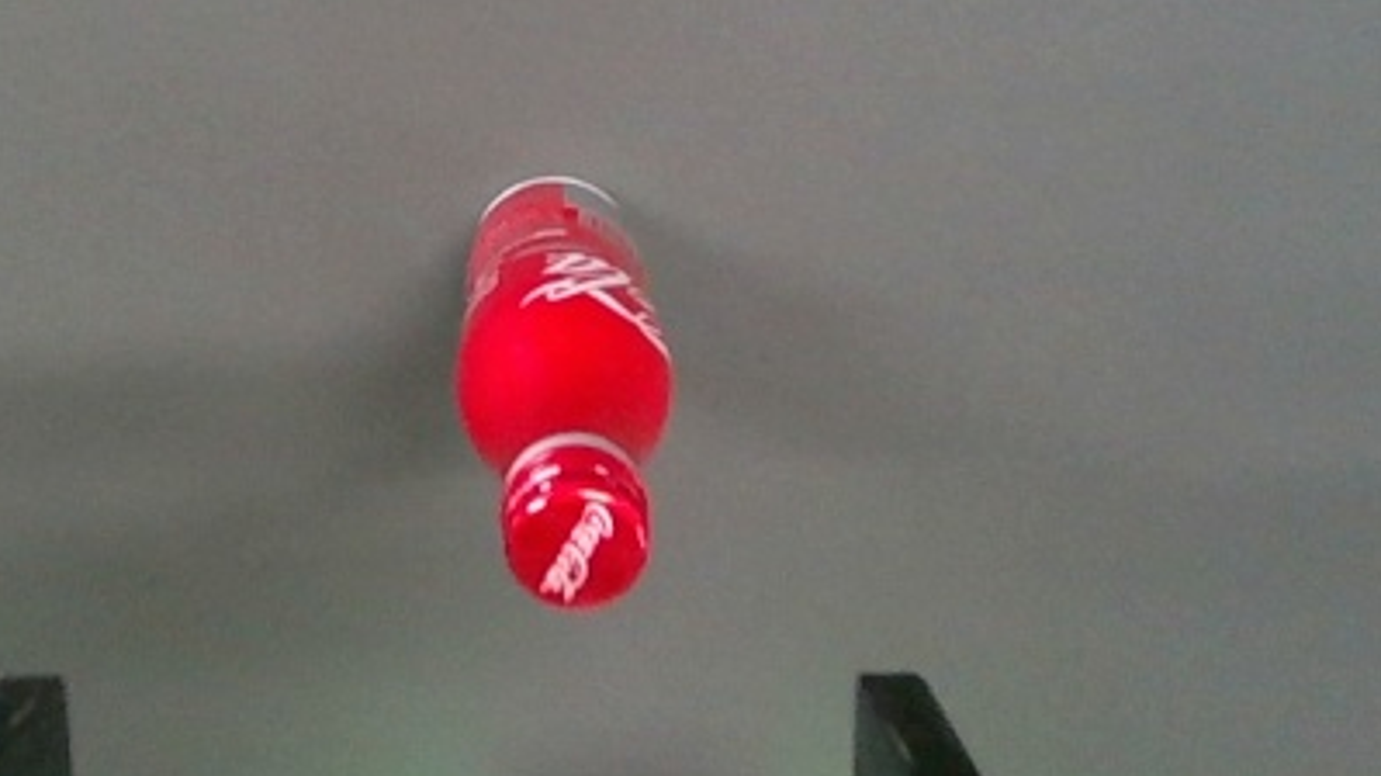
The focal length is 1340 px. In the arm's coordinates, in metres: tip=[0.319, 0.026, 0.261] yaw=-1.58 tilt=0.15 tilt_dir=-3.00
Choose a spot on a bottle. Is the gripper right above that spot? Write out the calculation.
Bottle: at (565, 358)
Where the gripper would land: (483, 179)
Offset right in the picture ~ 0.019 m
Offset up in the picture ~ -0.011 m
Picture right, in the arm's axes = (cos(yaw), sin(yaw)) = (cos(-1.58), sin(-1.58)) = (-0.009, -1.000)
Picture up, in the arm's axes = (-sin(yaw), cos(yaw)) = (1.000, -0.009)
Move = offset right * picture right + offset up * picture up = 0.019 * (-0.009, -1.000) + (-0.011) * (1.000, -0.009) = (-0.011, -0.019) m
New position = tip + move = (0.319, 0.026) + (-0.011, -0.019) = (0.308, 0.007) m
Length of the move = sqrt((-0.011)**2 + (-0.019)**2) = 0.022 m
Lined up (within 0.02 m)? 0.022 >= 0.02, so no
